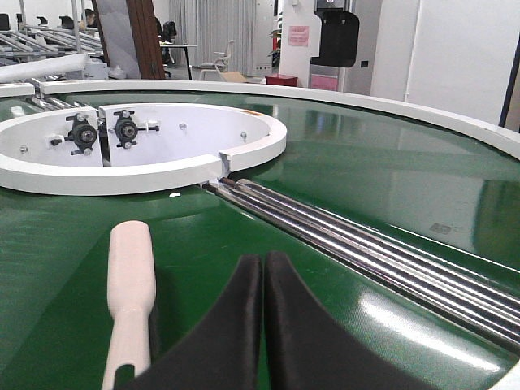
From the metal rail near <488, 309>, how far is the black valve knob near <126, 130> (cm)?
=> 95.4 centimeters
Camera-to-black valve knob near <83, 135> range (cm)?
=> 101.7 centimeters
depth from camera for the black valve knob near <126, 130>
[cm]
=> 110.0 centimeters
